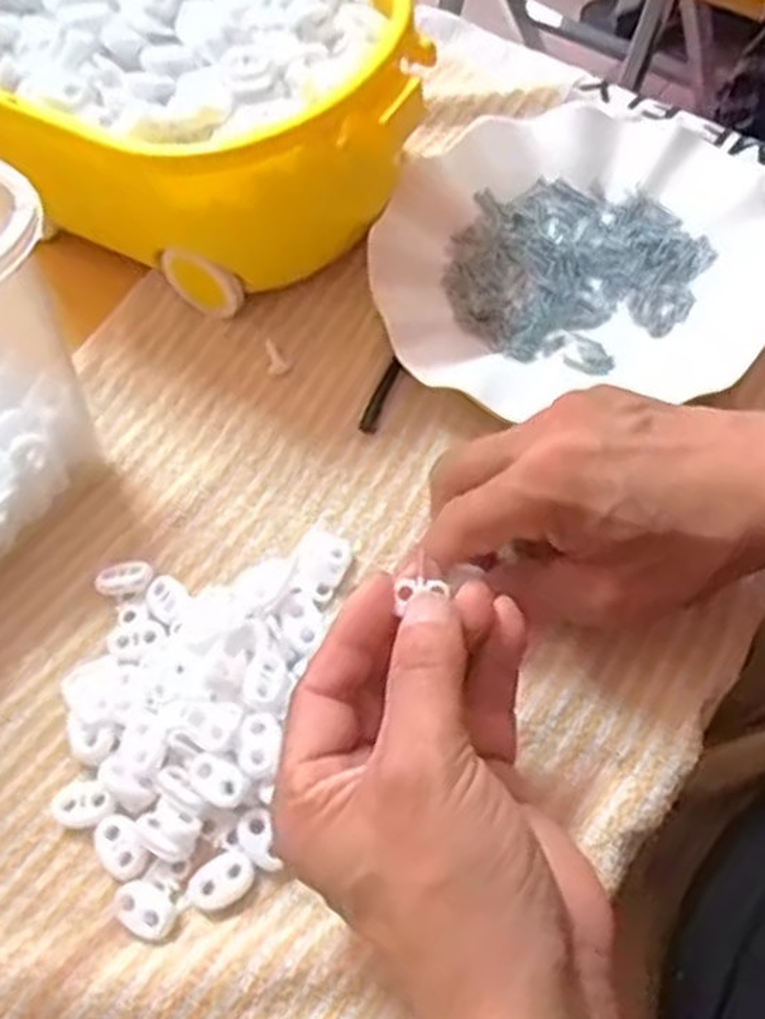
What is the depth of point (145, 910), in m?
0.317
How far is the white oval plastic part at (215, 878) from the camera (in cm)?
32.2
